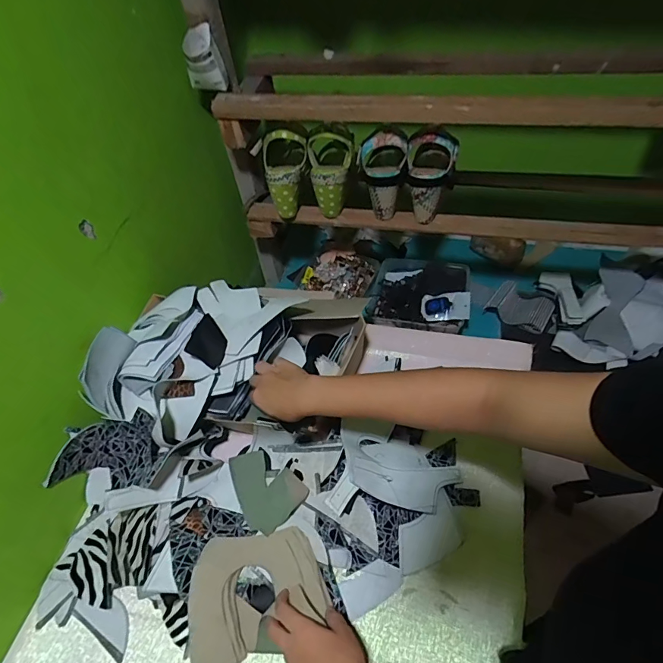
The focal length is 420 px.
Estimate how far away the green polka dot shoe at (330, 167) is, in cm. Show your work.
Edge pixels: (330, 127), (330, 219)
True size across the line of sight ≈ 16.3 cm
Apparent size = 219 − 127 = 92 px
Depth = focal length × true size ÷ apparent size = 420 × 16.3 ÷ 92 = 74.4 cm
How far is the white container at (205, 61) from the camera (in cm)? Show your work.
Edge pixels: (198, 23), (218, 92)
True size across the line of sight ≈ 11.3 cm
Apparent size = √((218 − 198)² + (92 − 23)²) = 72 px
Depth = focal length × true size ÷ apparent size = 420 × 11.3 ÷ 72 = 65.9 cm
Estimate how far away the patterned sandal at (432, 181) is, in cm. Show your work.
Edge pixels: (434, 126), (426, 225)
True size across the line of sight ≈ 16.6 cm
Apparent size = √((434 − 426)² + (225 − 126)²) = 99 px
Depth = focal length × true size ÷ apparent size = 420 × 16.6 ÷ 99 = 70.4 cm
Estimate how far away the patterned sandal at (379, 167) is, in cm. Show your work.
Edge pixels: (391, 127), (378, 219)
True size across the line of sight ≈ 16.1 cm
Apparent size = √((391 − 378)² + (219 − 127)²) = 93 px
Depth = focal length × true size ÷ apparent size = 420 × 16.1 ÷ 93 = 72.7 cm
